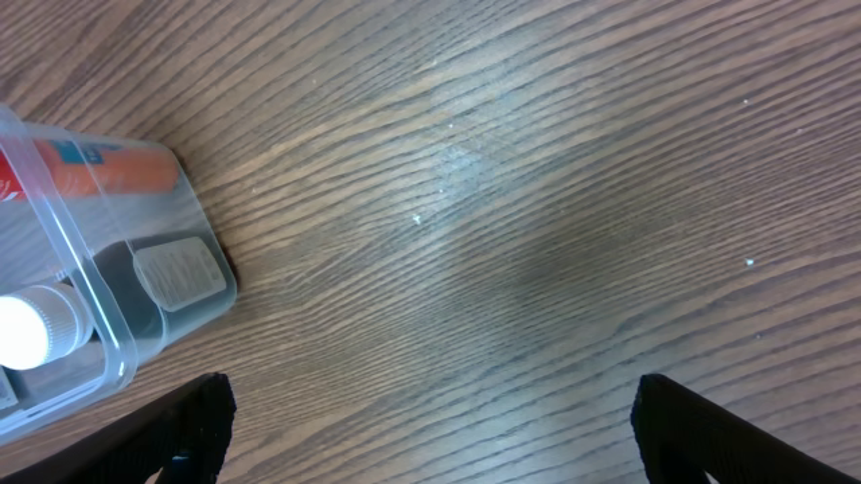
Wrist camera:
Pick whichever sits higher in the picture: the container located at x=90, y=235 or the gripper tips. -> the container located at x=90, y=235
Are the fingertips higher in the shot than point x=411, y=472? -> yes
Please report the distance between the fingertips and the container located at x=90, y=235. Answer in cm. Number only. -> 17.3
